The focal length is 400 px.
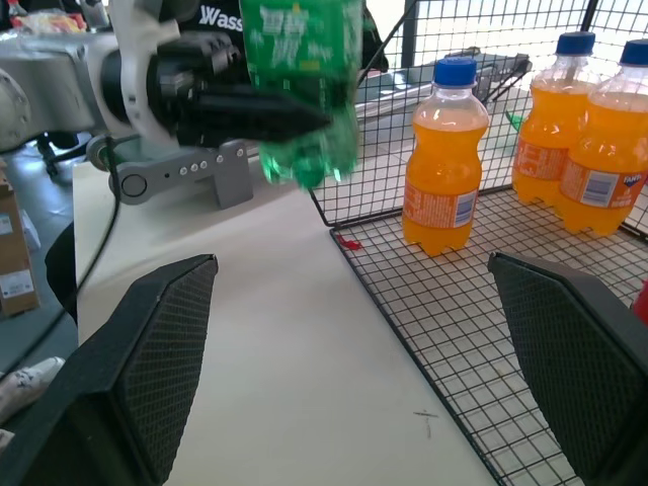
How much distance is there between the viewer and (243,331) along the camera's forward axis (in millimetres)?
293

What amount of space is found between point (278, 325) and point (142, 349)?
0.24m

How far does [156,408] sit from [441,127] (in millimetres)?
282

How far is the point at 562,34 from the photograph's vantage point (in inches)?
13.72

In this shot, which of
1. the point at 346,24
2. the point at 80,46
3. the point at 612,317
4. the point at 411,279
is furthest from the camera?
the point at 411,279

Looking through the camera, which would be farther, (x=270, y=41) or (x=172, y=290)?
(x=270, y=41)

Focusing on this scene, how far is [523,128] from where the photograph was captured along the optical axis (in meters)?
0.39

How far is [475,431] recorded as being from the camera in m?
0.22

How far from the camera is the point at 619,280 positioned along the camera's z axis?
0.31 metres

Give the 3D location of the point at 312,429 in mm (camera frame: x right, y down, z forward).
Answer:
(-5, 108, 229)

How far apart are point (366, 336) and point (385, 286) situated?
5.5 centimetres

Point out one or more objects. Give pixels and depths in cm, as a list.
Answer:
- bottle [305,90]: 22.2 cm

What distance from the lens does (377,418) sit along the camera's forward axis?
23.2cm

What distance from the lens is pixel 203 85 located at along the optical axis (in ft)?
0.76

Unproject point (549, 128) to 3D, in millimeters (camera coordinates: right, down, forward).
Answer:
(208, -105, 363)

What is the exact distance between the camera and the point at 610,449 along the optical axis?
0.200 ft

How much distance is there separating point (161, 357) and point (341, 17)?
19.4cm

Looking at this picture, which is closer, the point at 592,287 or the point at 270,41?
the point at 592,287
